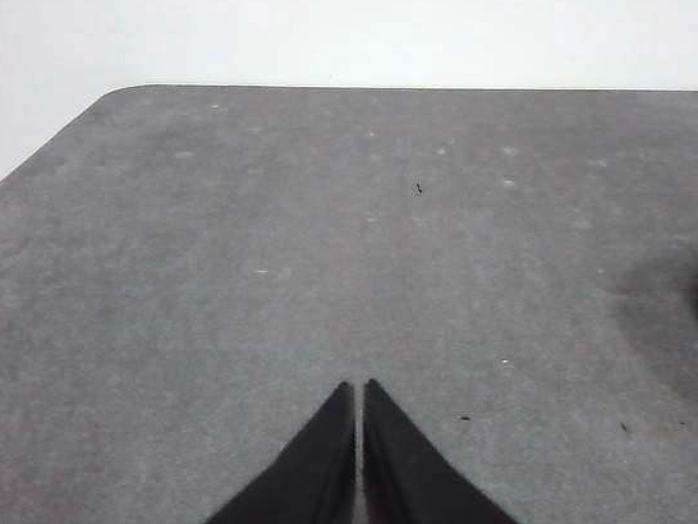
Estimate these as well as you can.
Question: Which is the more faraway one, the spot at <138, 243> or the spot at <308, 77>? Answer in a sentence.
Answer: Of the spot at <138, 243> and the spot at <308, 77>, the one sitting further away is the spot at <308, 77>.

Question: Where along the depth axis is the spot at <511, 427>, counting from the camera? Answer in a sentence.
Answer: From the lens, the spot at <511, 427> is about 266 millimetres away.

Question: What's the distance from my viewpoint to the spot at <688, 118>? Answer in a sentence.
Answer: The distance between the lens and the spot at <688, 118> is 624 millimetres.

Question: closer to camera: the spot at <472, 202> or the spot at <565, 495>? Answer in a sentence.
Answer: Of the spot at <472, 202> and the spot at <565, 495>, the one in front from the camera's view is the spot at <565, 495>.

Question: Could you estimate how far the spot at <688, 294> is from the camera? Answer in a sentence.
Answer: From where the picture was taken, the spot at <688, 294> is about 353 millimetres away.

